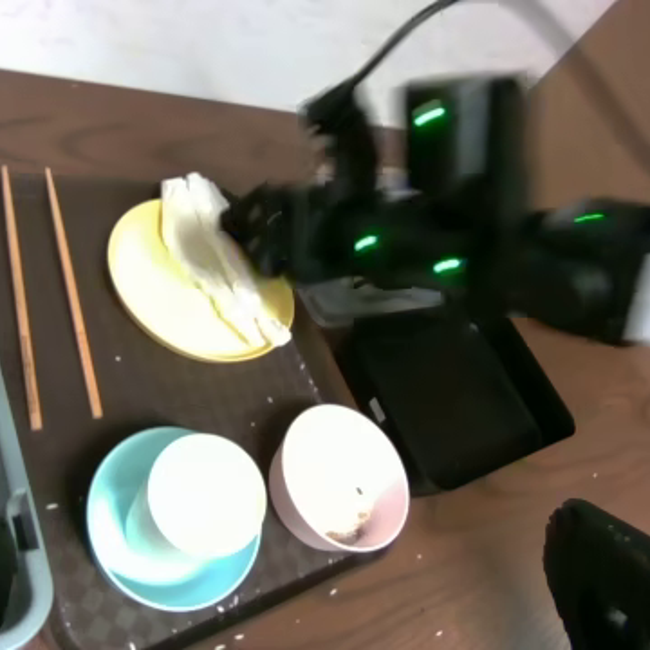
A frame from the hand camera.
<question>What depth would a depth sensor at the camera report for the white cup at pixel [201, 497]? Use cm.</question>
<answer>35.3 centimetres</answer>
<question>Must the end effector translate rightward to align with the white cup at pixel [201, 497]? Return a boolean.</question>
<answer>False</answer>
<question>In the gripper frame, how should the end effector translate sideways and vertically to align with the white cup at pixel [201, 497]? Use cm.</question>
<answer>Left 4.2 centimetres, down 17.6 centimetres</answer>
